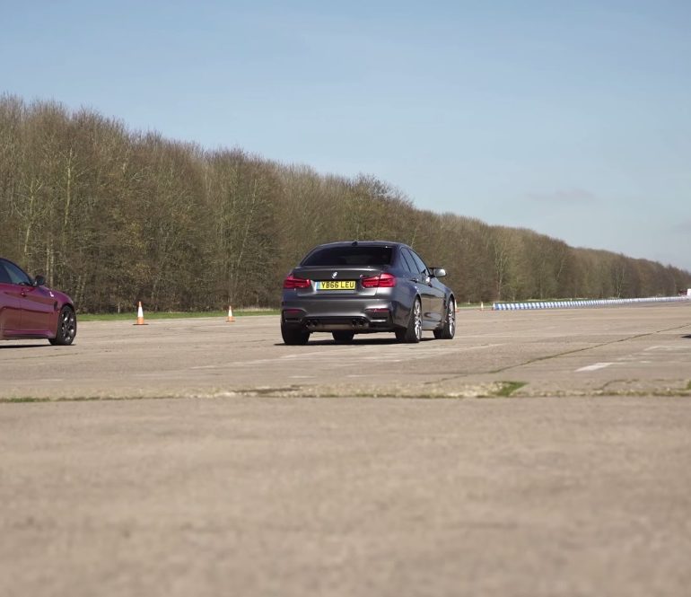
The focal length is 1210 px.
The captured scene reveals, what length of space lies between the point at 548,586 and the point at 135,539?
1435mm

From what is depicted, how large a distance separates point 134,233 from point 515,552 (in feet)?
190

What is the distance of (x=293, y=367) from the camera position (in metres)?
12.8

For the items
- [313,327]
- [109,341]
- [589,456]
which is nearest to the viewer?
[589,456]

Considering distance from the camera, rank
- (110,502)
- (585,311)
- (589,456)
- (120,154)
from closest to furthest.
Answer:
(110,502), (589,456), (585,311), (120,154)

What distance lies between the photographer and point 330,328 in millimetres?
18094

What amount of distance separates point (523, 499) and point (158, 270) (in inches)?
2410

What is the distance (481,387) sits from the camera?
9336 millimetres

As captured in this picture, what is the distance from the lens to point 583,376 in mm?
10445

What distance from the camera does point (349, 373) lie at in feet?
38.5

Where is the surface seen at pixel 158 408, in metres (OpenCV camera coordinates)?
(-1.28, 0.75, 8.30)

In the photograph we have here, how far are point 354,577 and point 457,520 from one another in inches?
34.9

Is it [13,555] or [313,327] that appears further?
[313,327]

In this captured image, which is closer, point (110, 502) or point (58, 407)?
point (110, 502)

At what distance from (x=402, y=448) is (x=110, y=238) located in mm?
53547

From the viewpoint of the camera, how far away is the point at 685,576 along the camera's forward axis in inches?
134

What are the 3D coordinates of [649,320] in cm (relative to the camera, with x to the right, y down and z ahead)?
(764, 56, 3048)

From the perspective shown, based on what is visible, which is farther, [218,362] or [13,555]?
[218,362]

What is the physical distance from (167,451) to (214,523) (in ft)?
6.38

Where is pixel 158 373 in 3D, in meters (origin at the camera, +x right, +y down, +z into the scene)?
(-1.86, 0.75, 12.08)

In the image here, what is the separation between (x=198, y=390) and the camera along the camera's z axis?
369 inches

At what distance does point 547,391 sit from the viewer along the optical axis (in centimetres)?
895

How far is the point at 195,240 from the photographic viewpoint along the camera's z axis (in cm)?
6925
